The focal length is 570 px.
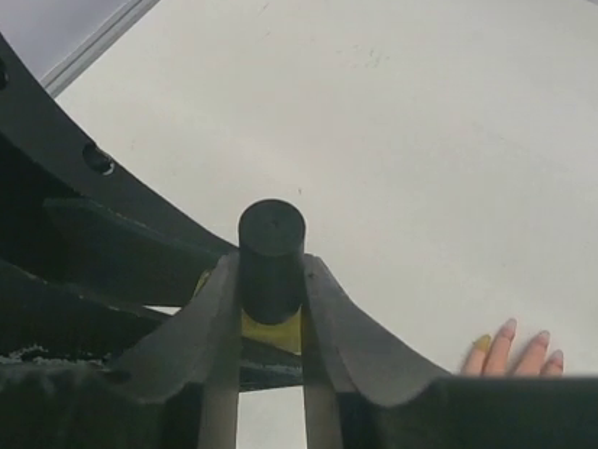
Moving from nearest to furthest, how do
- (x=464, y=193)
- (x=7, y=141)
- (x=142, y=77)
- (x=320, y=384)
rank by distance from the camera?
1. (x=320, y=384)
2. (x=7, y=141)
3. (x=464, y=193)
4. (x=142, y=77)

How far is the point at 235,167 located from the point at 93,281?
1.383ft

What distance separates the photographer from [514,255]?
0.546m

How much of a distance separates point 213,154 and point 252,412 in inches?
10.23

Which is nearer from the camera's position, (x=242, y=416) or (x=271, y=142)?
(x=242, y=416)

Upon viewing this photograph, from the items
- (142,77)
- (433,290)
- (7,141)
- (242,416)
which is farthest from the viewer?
(142,77)

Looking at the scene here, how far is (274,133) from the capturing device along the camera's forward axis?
1.966 feet

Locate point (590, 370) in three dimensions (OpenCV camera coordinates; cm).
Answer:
(25.1, 12.5, 50.0)

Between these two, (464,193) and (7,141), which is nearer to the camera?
(7,141)

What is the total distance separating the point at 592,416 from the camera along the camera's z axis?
34 mm

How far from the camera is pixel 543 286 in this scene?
0.533 meters

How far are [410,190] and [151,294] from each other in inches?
17.13

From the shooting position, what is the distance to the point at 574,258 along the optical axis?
0.547 metres

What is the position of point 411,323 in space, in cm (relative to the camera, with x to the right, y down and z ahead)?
(10.0, 8.8, 51.3)

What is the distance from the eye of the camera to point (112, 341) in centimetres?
12.6

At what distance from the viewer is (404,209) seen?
0.565 metres

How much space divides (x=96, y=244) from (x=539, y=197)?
521 mm

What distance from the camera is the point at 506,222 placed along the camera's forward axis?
22.13 inches

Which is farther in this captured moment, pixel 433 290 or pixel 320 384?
pixel 433 290

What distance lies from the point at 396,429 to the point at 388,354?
4.2 centimetres

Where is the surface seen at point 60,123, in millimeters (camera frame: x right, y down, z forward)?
(-56, -23, 128)

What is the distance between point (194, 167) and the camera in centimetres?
57.9

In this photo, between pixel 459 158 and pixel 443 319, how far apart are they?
0.177 metres
